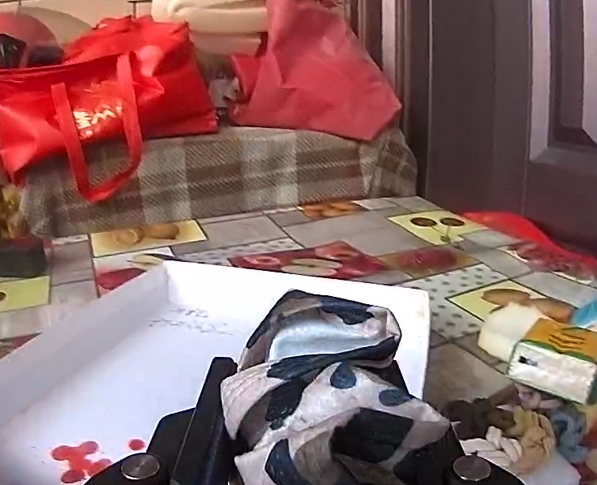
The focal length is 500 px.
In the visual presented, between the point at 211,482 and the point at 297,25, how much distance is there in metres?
0.881

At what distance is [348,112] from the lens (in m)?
0.871

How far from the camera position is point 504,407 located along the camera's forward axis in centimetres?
24.6

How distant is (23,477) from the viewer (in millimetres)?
226

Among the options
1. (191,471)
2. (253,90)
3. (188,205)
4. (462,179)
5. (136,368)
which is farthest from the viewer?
(462,179)

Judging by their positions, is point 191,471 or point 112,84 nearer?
point 191,471

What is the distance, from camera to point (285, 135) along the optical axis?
881 millimetres

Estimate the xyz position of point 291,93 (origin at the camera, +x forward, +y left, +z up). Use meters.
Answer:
(0.866, 0.012, 0.266)

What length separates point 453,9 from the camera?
921 mm

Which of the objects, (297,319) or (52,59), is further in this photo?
(52,59)

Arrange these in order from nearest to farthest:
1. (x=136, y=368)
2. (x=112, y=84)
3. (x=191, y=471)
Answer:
1. (x=191, y=471)
2. (x=136, y=368)
3. (x=112, y=84)

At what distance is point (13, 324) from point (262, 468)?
432mm

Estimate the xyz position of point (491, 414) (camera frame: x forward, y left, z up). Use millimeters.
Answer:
(240, -103, -91)

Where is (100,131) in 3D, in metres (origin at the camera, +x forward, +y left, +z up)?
(0.739, 0.315, 0.177)

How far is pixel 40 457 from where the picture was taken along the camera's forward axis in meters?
0.245

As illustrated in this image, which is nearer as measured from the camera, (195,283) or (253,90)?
(195,283)

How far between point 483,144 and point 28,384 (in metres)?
0.993

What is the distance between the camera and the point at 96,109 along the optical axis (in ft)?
2.428

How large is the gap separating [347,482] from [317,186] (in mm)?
837

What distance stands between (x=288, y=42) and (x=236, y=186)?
27.7 centimetres

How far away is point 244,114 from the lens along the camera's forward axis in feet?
3.098

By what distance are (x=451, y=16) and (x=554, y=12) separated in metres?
0.217

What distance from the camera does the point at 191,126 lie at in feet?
2.806
